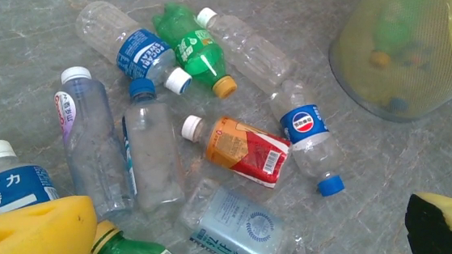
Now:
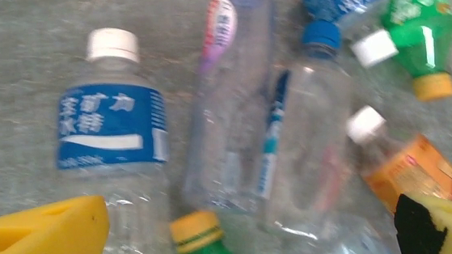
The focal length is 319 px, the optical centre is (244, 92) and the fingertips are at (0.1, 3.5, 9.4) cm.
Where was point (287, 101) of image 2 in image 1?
[129, 134]
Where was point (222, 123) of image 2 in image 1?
[90, 164]
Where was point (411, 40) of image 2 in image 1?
[198, 65]
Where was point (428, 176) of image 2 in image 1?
[232, 136]
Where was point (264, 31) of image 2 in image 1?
[98, 100]
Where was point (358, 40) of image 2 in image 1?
[166, 80]
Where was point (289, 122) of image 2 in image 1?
[135, 145]
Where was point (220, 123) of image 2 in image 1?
[88, 165]
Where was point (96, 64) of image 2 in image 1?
out of view
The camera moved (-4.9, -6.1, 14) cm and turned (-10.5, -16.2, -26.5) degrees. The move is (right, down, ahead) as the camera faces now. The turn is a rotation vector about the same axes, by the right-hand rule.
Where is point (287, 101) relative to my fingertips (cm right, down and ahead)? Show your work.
Same point in image 1: (129, 134)
Lens distortion: small
Without the rotation = (129, 134) rotated by (10.5, 16.2, 26.5) degrees = (228, 43)
Parallax in x = 228 - 287 = -59 px
Pixels from centre = 228 - 244 = -16 px
Depth = (focal length * move right - pixels from centre * move ahead) / parallax = (319 * (-4.9) - (-16) * 14) / (-59) = (-1563.1 - (-224)) / (-59) = -1339.1 / (-59) = 22.7 cm
Right of the camera = (x - centre x) * depth / focal length = (287 - 244) * 22.7 / 319 = 3.1 cm
Down from the camera = (y - centre y) * depth / focal length = (101 - 92) * 22.7 / 319 = 0.6 cm
From the fingertips = (right, down, depth) - fingertips = (3.1, 0.6, 22.7) - (0.1, 3.5, 9.4) = (3.0, -2.9, 13.3) cm
Is that point where the fingertips would close? no
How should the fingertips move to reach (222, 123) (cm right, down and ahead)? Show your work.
Same point in image 1: (90, 164)
Lens distortion: small
Without the rotation = (90, 164) rotated by (10.5, 16.2, 26.5) degrees = (187, 53)
Parallax in y = 53 - 123 = -70 px
Pixels from centre = 53 - 92 = -39 px
Depth = (focal length * move down - pixels from centre * move ahead) / parallax = (319 * (-6.1) - (-39) * 14) / (-70) = (-1945.9 - (-546)) / (-70) = -1399.9 / (-70) = 20.0 cm
Right of the camera = (x - centre x) * depth / focal length = (222 - 244) * 20.0 / 319 = -1.4 cm
Down from the camera = (y - centre y) * depth / focal length = (123 - 92) * 20.0 / 319 = 1.9 cm
From the fingertips = (right, down, depth) - fingertips = (-1.4, 1.9, 20.0) - (0.1, 3.5, 9.4) = (-1.5, -1.6, 10.6) cm
Is that point where the fingertips would close? no
